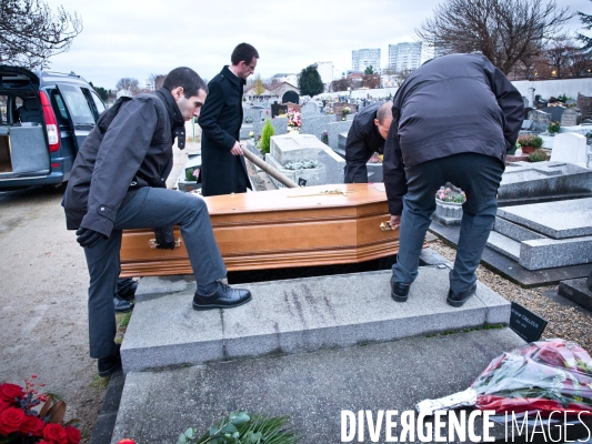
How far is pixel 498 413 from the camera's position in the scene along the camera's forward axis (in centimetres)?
167

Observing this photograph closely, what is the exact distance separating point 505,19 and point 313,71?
3132 cm

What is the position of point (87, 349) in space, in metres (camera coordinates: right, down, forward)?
(-1.37, 0.83, 2.94)

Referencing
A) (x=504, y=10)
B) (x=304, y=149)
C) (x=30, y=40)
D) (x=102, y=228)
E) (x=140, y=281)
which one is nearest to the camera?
(x=102, y=228)

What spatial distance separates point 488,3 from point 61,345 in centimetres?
1934

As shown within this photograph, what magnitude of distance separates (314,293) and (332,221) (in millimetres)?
504

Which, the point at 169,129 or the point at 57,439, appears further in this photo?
the point at 169,129

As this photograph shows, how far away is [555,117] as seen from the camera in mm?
16770

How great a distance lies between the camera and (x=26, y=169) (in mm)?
6630

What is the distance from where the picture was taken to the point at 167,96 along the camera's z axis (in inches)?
87.2

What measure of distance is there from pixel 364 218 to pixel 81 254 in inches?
135

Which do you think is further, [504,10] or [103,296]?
[504,10]

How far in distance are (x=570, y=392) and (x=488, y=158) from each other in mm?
992

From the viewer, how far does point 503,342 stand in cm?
215

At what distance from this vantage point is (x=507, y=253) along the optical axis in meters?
4.01

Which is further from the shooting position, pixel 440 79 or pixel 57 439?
pixel 440 79

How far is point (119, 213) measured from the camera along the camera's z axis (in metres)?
2.05

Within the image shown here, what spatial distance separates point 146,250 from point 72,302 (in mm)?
1474

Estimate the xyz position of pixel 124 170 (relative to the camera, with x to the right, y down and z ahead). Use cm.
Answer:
(-73, -22, 191)

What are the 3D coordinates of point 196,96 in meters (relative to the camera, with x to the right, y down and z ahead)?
(-0.50, -0.63, 2.25)

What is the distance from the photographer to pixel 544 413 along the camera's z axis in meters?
1.63

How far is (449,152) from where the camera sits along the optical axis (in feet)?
6.40

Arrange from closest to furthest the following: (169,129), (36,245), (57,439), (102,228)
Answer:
(57,439) → (102,228) → (169,129) → (36,245)
